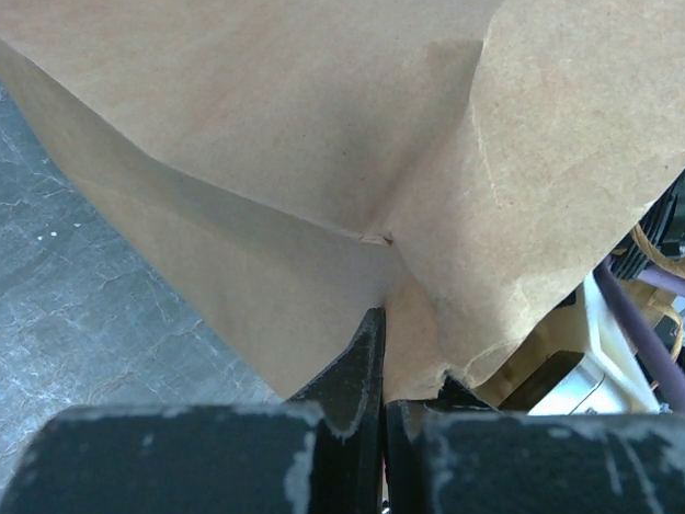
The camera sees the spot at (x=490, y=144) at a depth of 3.9 inches.
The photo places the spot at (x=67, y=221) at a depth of 12.4 inches.
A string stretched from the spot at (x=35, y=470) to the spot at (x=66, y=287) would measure 12.5 inches.
